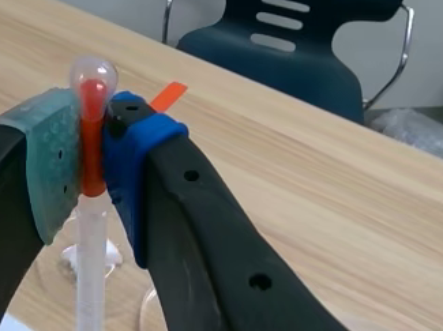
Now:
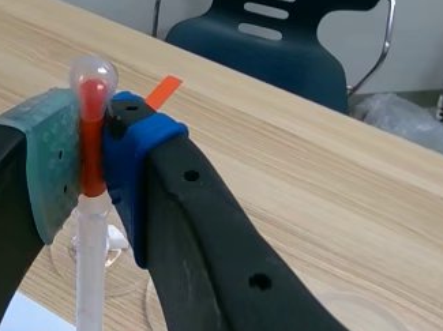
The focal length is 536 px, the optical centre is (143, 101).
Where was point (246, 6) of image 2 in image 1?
[258, 15]
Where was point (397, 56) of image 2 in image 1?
[415, 70]
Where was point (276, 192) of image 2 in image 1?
[285, 206]
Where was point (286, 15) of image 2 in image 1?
[300, 26]
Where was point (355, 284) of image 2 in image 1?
[371, 308]
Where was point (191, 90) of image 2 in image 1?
[198, 97]
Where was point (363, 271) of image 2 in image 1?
[380, 294]
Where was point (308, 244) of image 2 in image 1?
[320, 263]
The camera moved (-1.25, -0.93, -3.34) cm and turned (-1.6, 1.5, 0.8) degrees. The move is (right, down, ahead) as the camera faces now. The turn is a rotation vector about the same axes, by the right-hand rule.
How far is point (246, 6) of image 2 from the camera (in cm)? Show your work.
Match in image 1: (258, 15)
Lens distortion: small
Corrected for the turn = (258, 15) rotated by (1.6, -1.5, -0.8) degrees = (243, -1)
Parallax in y = -1 − 6 = -7 px, too small to triangulate
Depth ≈ 129.6 cm
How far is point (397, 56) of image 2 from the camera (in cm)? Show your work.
Match in image 1: (415, 70)
Lens distortion: small
Corrected for the turn = (415, 70) rotated by (1.6, -1.5, -0.8) degrees = (398, 52)
Parallax in y = 52 − 56 = -4 px, too small to triangulate
Depth ≈ 167.8 cm
